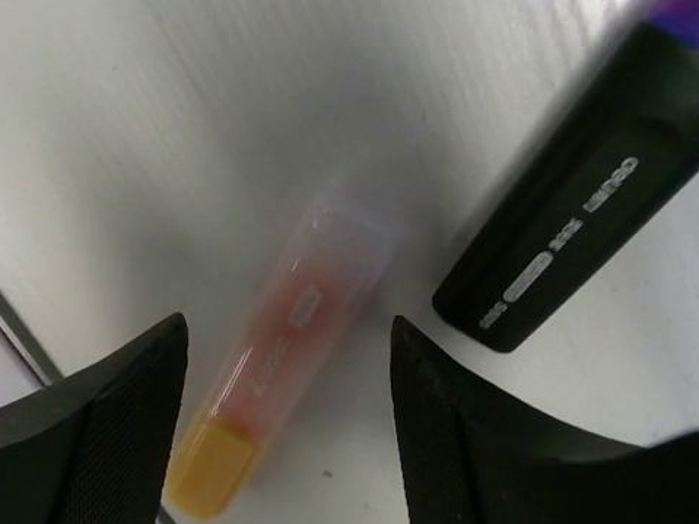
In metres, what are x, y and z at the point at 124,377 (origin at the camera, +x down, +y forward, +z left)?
(0.020, 0.099, 0.040)

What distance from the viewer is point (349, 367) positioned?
16.1cm

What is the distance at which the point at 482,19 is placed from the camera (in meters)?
0.12

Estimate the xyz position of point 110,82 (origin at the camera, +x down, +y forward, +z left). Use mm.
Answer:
(-44, 135, 58)

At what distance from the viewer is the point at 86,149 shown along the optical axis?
0.14 meters

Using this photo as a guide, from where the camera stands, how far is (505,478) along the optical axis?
6.2 centimetres

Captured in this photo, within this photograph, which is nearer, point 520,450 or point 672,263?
point 520,450

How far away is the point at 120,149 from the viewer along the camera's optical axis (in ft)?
0.47

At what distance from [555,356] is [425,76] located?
0.08 m

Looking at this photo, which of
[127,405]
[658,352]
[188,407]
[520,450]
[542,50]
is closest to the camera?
[520,450]

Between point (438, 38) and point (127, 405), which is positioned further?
point (438, 38)

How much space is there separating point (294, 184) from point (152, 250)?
0.151 feet

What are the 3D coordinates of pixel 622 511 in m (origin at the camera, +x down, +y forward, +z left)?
(0.020, 0.046, -0.021)

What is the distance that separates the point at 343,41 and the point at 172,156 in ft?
0.17

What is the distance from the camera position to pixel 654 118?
0.11 meters

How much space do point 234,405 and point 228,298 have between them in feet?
0.10

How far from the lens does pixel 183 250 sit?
0.501ft

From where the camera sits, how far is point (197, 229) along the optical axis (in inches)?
5.88

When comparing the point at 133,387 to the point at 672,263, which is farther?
the point at 672,263

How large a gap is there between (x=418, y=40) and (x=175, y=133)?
0.06m

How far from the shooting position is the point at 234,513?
0.20 meters

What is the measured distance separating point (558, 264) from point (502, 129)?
0.03m

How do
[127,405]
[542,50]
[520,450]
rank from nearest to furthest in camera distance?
1. [520,450]
2. [127,405]
3. [542,50]
